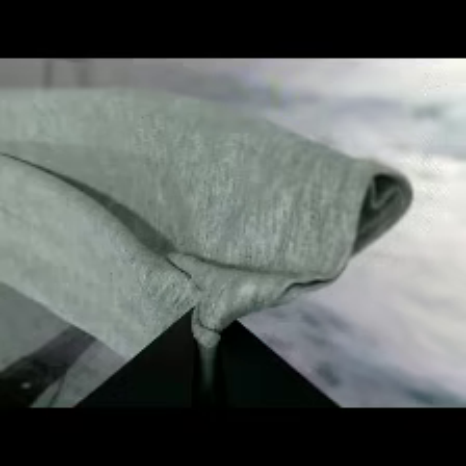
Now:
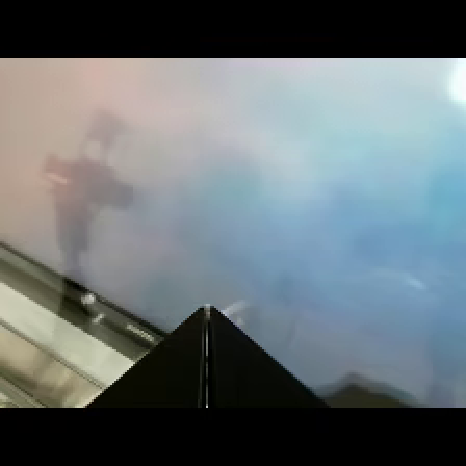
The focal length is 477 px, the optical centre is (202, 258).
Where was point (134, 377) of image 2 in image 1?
on the gripper
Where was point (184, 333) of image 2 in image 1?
on the gripper
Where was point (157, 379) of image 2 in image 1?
on the gripper
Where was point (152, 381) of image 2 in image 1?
on the gripper
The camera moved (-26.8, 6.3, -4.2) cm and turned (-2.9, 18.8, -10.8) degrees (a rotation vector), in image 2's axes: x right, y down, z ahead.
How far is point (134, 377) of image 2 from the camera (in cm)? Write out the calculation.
Match in image 1: it moves with the camera, so can't triangulate
Depth by eye ≈ 13.4 cm
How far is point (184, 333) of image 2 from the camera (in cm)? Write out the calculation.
Match in image 1: it moves with the camera, so can't triangulate
Depth by eye ≈ 16.8 cm
